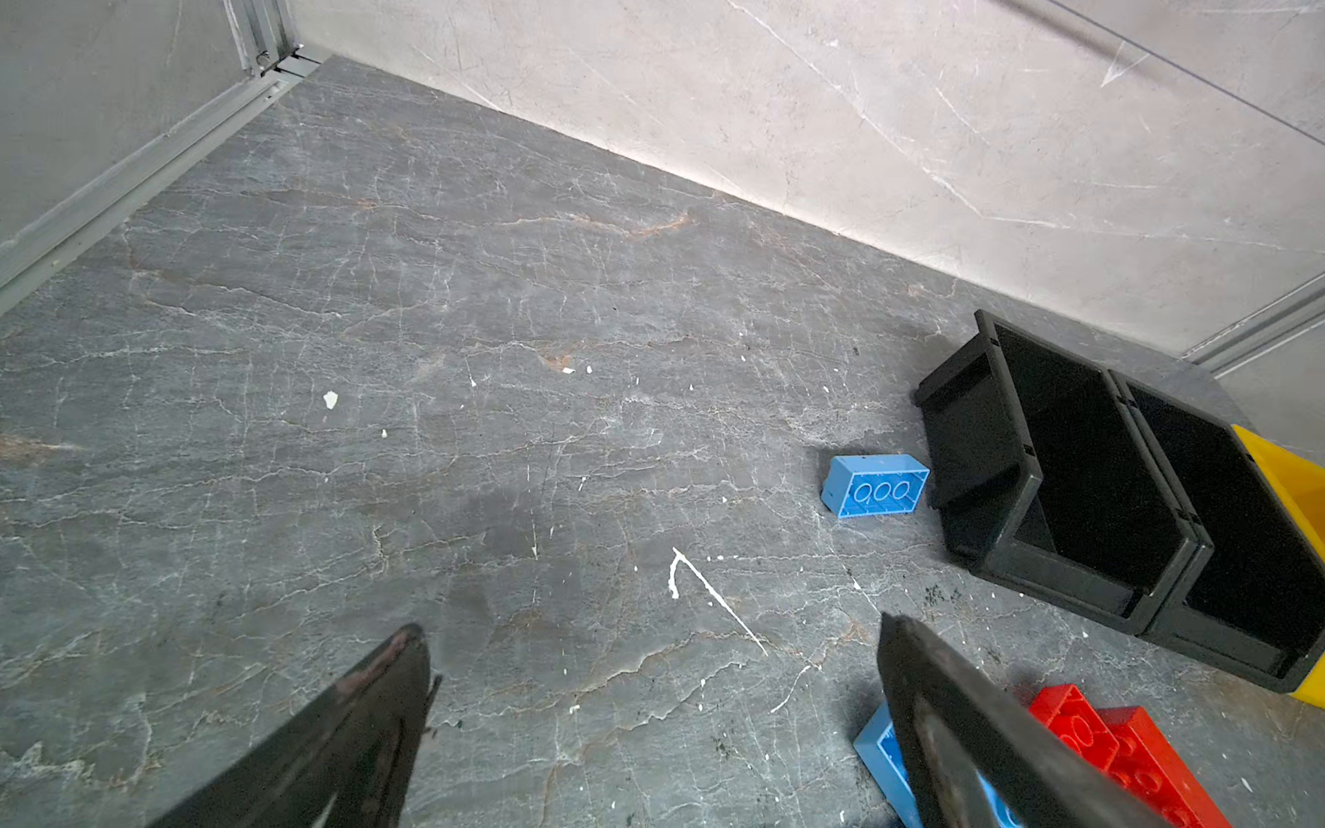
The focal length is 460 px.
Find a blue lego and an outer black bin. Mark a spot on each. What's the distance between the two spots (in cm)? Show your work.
Blue lego: at (871, 484), depth ≈ 29.8 cm
Outer black bin: at (1056, 501), depth ≈ 36.3 cm
Gap in the image plane ≈ 17.5 cm
Depth gap = 36.3 - 29.8 = 6.5 cm
Total distance = √(gap in the image plane² + depth gap²) = √(17.5² + 6.5²) = 18.7 cm
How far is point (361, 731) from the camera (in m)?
0.08
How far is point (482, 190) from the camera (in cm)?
37.9
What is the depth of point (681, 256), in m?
0.41
